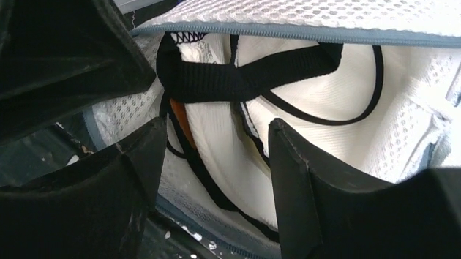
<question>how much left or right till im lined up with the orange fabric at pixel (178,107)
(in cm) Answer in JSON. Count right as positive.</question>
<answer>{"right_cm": -1.7}</answer>
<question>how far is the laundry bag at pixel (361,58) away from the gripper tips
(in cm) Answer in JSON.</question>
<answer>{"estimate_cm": 12.2}</answer>
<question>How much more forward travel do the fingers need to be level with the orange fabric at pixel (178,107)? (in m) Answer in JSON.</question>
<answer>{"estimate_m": 0.007}</answer>
